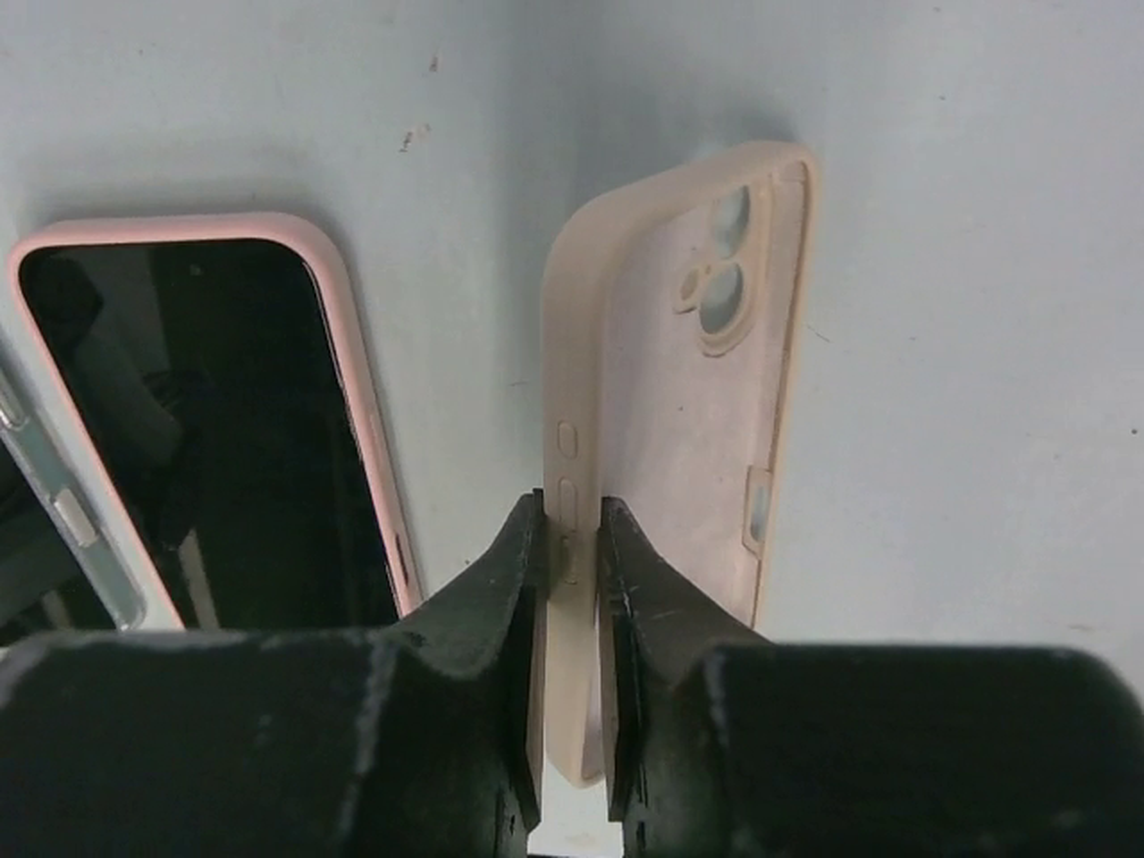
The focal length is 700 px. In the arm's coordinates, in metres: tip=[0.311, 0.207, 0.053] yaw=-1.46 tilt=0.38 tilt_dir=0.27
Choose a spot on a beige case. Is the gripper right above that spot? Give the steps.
Beige case: pixel (672, 277)
Where the gripper would land: (574, 512)
Gap right in the picture ≈ 0.019 m
Gap up in the picture ≈ 0.045 m
Picture right, in the arm's axes = (cos(yaw), sin(yaw)) = (cos(-1.46), sin(-1.46)) = (0.111, -0.994)
Picture up, in the arm's axes = (-sin(yaw), cos(yaw)) = (0.994, 0.111)
Move = gap right · picture right + gap up · picture up = 0.019 · (0.111, -0.994) + 0.045 · (0.994, 0.111) = (0.047, -0.014) m
Target = tip + move = (0.311, 0.207) + (0.047, -0.014) = (0.358, 0.193) m
Distance to move = √(0.047² + (-0.014)²) = 0.049 m
Lined up (within 0.02 m)? 0.049 ≥ 0.02, so no
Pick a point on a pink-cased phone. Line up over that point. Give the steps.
Pink-cased phone: pixel (288, 231)
Where the gripper would land: (574, 512)
Gap right in the picture ≈ -0.063 m
Gap up in the picture ≈ 0.053 m
Picture right, in the arm's axes = (cos(yaw), sin(yaw)) = (cos(-1.46), sin(-1.46)) = (0.111, -0.994)
Picture up, in the arm's axes = (-sin(yaw), cos(yaw)) = (0.994, 0.111)
Move = gap right · picture right + gap up · picture up = -0.063 · (0.111, -0.994) + 0.053 · (0.994, 0.111) = (0.046, 0.069) m
Target = tip + move = (0.311, 0.207) + (0.046, 0.069) = (0.357, 0.276) m
Distance to move = √(0.046² + 0.069²) = 0.083 m
Lined up before moving (within 0.02 m)? 0.083 ≥ 0.02, so no
